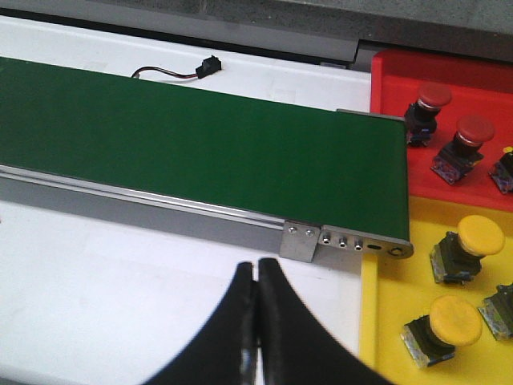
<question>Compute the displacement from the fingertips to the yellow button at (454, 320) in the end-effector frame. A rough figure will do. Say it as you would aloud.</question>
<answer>Fifteen centimetres to the right, thirteen centimetres down and fourteen centimetres forward.</answer>
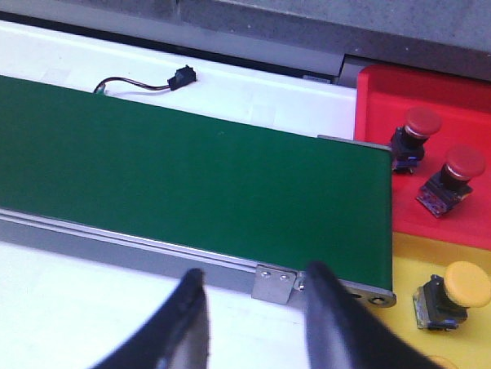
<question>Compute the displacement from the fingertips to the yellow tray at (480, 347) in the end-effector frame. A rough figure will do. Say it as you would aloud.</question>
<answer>Twenty centimetres to the right, nineteen centimetres down and twenty centimetres forward.</answer>
